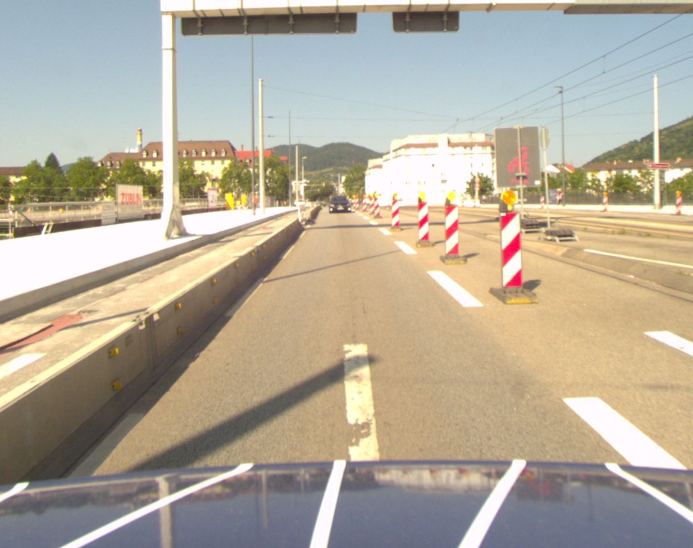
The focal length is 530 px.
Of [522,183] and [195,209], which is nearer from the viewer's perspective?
[522,183]

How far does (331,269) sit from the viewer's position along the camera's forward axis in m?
11.5

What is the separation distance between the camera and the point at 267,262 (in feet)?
38.5

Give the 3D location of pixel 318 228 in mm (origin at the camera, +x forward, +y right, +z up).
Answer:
(23993, -1303, 2129)

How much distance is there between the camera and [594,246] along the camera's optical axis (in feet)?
41.9

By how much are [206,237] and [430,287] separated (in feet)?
36.1

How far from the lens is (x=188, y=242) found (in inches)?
649

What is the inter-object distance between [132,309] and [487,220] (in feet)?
64.5

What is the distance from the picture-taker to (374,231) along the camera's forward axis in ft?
69.6

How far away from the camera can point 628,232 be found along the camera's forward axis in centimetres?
1548

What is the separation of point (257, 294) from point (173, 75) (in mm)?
10579

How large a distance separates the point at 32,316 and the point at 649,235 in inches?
586

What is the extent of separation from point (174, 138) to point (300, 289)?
9.62m

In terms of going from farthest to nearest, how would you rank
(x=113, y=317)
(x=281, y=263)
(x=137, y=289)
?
(x=281, y=263)
(x=137, y=289)
(x=113, y=317)

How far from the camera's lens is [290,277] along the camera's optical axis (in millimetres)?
10616

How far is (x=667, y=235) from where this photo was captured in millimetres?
14764

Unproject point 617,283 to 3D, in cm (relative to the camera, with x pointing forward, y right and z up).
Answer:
(882, 440, -11)

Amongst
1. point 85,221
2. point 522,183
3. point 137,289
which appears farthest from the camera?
point 85,221

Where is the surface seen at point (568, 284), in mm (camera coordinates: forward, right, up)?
(8962, 3659, -136)

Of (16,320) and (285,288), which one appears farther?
(285,288)

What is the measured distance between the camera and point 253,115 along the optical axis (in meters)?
33.0

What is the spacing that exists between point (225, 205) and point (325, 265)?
3992 centimetres
